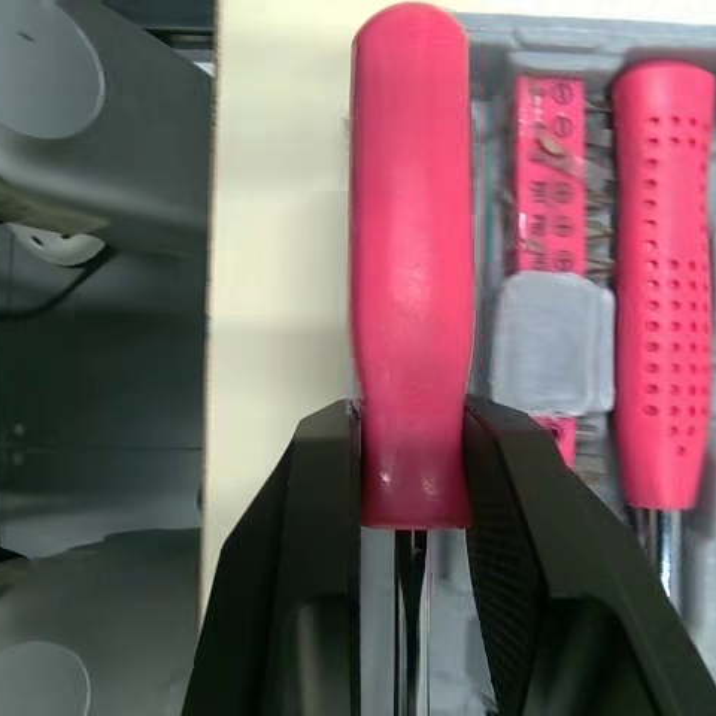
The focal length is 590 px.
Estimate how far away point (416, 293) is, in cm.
8.8
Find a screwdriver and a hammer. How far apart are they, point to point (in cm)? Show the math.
Screwdriver: at (409, 269), depth ≈ 8.8 cm
Hammer: at (660, 300), depth ≈ 12.7 cm
Difference in the image plane ≈ 5.8 cm
Depth difference = 12.7 − 8.8 = 3.9 cm
Total distance = √(difference in the image plane² + depth difference²) = √(5.8² + 3.9²) = 7.0 cm
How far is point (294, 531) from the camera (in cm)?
6.3
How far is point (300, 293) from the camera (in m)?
0.148
